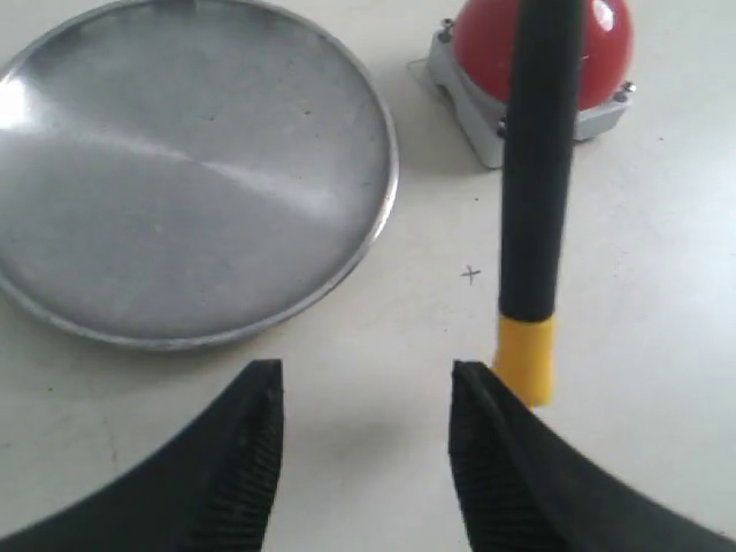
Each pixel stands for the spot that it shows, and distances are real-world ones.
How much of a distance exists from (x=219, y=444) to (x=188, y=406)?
17.1 centimetres

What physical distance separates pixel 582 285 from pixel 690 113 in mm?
144

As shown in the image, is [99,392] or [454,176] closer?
[99,392]

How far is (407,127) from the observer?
0.316 meters

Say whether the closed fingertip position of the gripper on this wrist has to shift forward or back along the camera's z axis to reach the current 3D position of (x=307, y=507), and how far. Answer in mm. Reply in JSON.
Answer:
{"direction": "forward", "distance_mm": 107}

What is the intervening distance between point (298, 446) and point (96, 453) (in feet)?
0.263

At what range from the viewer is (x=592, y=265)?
0.289m

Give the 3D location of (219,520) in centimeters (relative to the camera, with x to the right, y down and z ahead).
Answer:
(-1.8, 3.4, 7.2)

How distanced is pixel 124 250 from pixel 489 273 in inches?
6.87

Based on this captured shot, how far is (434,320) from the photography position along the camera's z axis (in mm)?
267

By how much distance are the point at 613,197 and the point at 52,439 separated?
0.956 feet

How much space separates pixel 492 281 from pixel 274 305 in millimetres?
107

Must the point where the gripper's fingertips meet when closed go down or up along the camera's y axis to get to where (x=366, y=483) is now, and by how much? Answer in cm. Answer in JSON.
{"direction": "down", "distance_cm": 6.3}

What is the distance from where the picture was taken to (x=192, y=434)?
0.279 ft

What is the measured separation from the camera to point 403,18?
0.353 metres

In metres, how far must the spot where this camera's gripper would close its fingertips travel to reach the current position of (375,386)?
0.134

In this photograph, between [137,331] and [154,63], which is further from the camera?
[154,63]

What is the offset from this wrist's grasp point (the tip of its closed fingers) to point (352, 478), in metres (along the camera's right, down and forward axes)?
(-0.007, 0.062, 0.113)

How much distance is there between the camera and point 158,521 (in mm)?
63

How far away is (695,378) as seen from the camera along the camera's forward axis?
0.268 m

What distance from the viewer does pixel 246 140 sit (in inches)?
11.77

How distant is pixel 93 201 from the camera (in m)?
0.274

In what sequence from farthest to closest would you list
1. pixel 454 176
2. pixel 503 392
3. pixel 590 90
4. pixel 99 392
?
pixel 454 176, pixel 590 90, pixel 99 392, pixel 503 392

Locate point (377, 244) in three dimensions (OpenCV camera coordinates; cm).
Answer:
(0.6, -0.3, 28.2)

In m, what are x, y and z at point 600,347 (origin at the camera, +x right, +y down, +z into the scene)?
(0.111, 0.046, 0.270)

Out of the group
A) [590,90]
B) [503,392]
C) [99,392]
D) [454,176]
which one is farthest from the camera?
[454,176]

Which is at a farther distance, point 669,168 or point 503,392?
point 669,168
